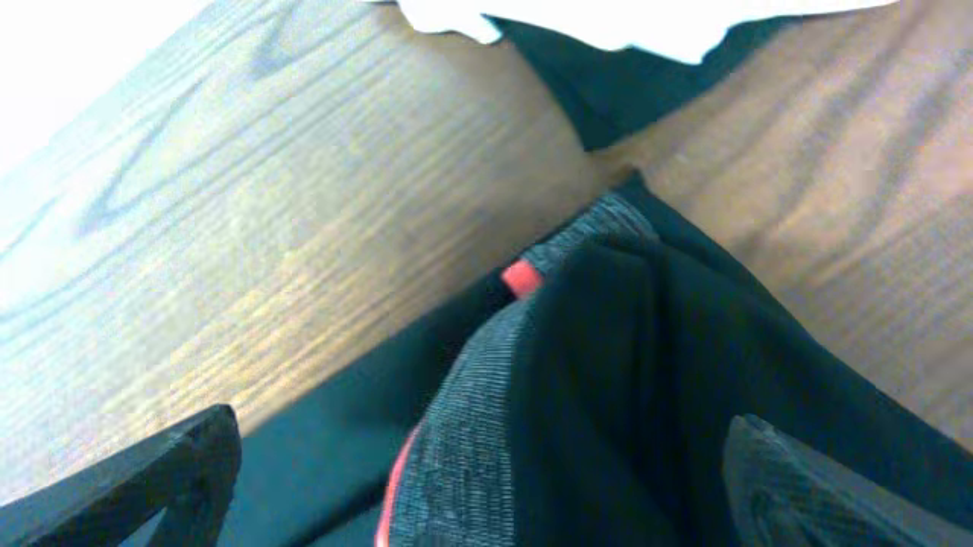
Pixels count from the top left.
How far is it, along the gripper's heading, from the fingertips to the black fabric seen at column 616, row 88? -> The axial distance from the jaws to the black fabric seen at column 616, row 88 is 12 centimeters.
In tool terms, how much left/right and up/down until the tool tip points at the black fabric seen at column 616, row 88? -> To aim the arm at the black fabric seen at column 616, row 88, jog it 5 centimeters to the right and 6 centimeters up.
